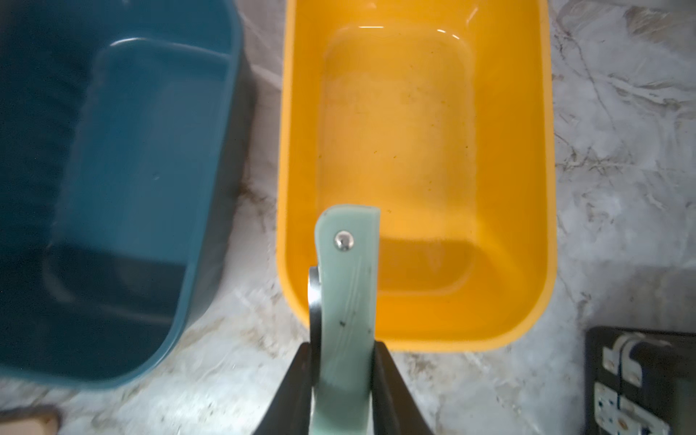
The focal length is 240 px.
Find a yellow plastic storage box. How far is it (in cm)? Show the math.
Location: (542, 189)
Edges: (279, 176), (554, 176)
Size in pixels = 554 - 279 = 275 px
Actual size ≈ 16.4 cm
Distance from the camera = focal length * actual size / size in pixels = 240 * 16.4 / 275 = 14.3 cm
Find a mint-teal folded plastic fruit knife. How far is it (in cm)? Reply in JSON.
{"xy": [344, 286], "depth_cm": 8.6}
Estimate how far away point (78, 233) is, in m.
0.20
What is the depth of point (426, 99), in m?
0.21
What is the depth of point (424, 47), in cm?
21.5
